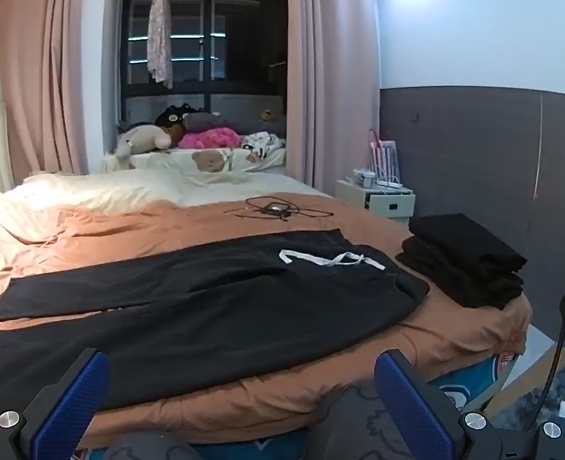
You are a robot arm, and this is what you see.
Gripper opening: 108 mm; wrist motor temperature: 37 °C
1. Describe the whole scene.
This is a bedroom with a bed covered in orange and cream bedding, where a pair of black pants with a white drawstring is laid out flat beside a stack of folded dark cloth. Behind the bed are a window with pinkish curtains, some plush toys and a small pale nightstand. Two blue-padded gripper fingers show at the bottom of the view.
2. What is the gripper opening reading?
The gripper opening reads 108 mm.
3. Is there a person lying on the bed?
No, nobody is lying there.
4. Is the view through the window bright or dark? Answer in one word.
Dark
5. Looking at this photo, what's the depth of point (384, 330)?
I'd say 50 cm.
